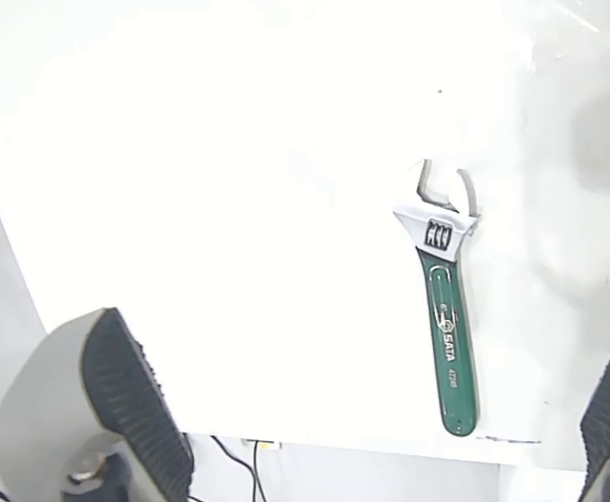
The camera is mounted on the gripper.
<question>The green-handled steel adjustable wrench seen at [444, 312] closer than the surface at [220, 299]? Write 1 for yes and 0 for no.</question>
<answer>1</answer>
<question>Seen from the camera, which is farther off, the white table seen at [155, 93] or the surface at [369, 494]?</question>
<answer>The surface at [369, 494].</answer>
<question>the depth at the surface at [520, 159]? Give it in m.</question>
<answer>0.215 meters.</answer>
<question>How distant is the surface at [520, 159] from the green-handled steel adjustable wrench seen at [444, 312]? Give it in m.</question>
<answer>0.084 meters.</answer>
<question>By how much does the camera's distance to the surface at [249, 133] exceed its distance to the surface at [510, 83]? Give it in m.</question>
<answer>0.065 meters.</answer>
